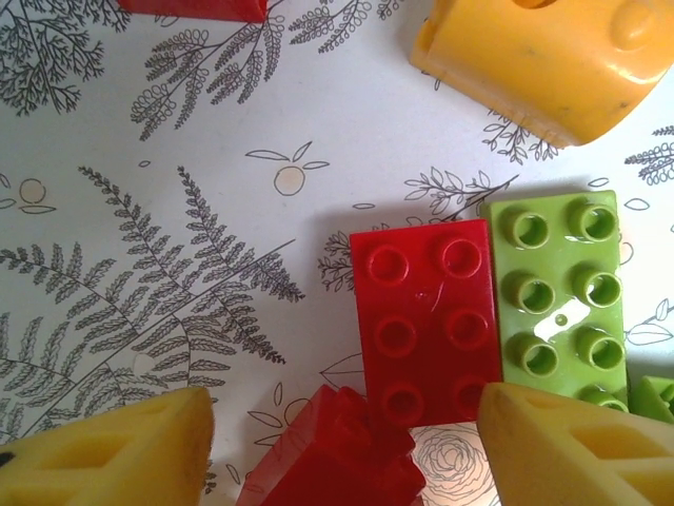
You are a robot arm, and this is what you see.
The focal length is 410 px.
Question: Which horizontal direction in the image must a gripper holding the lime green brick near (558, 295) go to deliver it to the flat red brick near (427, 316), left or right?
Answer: left

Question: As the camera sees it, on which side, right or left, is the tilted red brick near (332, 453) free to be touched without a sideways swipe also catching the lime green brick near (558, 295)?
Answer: left

